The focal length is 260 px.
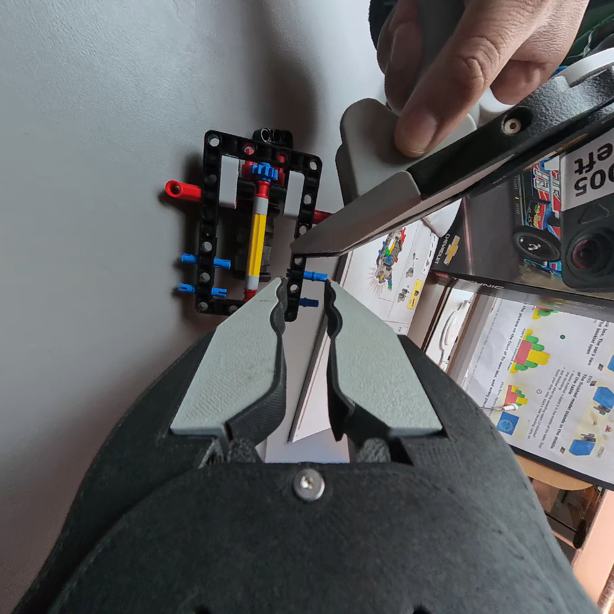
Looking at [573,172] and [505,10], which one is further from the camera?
[573,172]

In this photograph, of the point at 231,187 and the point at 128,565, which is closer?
the point at 128,565

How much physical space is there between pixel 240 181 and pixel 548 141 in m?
0.132

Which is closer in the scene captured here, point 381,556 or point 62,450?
point 381,556

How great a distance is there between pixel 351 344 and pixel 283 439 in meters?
0.200

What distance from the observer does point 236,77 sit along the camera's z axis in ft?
0.437

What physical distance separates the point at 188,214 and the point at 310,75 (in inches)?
4.67

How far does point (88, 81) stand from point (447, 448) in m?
0.171

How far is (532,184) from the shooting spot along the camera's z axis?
0.321 metres

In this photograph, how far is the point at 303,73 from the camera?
15.8cm

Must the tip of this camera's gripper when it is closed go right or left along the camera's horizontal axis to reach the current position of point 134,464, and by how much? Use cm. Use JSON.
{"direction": "left", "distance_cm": 3.7}

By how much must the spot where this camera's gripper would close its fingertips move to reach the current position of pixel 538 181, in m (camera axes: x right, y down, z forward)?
(0.287, -0.142, 0.167)

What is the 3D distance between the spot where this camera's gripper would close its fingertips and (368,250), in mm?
120

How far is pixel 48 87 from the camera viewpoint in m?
0.093

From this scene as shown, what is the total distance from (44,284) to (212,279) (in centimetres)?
6.5

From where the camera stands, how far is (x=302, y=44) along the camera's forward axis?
0.153 meters

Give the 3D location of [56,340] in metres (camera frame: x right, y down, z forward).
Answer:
(-0.110, 0.015, 0.113)

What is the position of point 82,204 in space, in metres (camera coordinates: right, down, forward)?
(-0.093, -0.043, 0.107)

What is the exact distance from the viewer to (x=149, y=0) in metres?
0.104

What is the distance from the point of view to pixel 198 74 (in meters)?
0.122

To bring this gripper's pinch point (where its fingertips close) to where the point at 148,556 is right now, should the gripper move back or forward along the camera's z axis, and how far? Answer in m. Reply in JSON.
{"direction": "back", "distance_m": 0.112}

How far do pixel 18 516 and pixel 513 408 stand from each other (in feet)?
1.712

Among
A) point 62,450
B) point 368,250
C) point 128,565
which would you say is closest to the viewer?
point 128,565

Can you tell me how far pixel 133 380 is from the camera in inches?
5.50

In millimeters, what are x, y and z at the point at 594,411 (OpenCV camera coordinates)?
(409, 149, 367)

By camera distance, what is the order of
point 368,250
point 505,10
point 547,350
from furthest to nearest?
point 547,350, point 368,250, point 505,10

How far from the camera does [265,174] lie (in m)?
0.120
